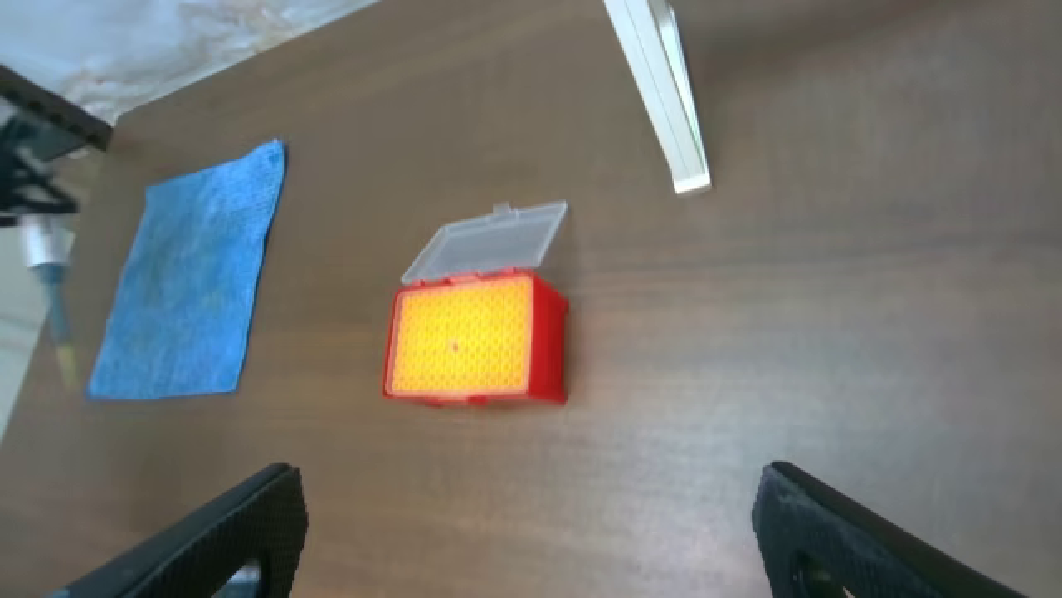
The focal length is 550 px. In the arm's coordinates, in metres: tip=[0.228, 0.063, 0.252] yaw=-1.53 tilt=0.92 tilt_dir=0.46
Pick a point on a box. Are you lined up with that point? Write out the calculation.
Box: pixel (473, 339)
Spot straight below the gripper: (742, 484)
Gap right in the picture ~ -0.157 m
Gap up in the picture ~ 0.089 m
Picture right, in the arm's axes = (cos(yaw), sin(yaw)) = (cos(-1.53), sin(-1.53)) = (0.041, -0.999)
Picture up, in the arm's axes = (-sin(yaw), cos(yaw)) = (0.999, 0.041)
Move = gap right * picture right + gap up * picture up = -0.157 * (0.041, -0.999) + 0.089 * (0.999, 0.041) = (0.082, 0.160) m
New position = tip + move = (0.228, 0.063) + (0.082, 0.160) = (0.310, 0.223) m
Distance to move = sqrt(0.082**2 + 0.160**2) = 0.180 m
Lined up (within 0.02 m)? 0.180 >= 0.02, so no
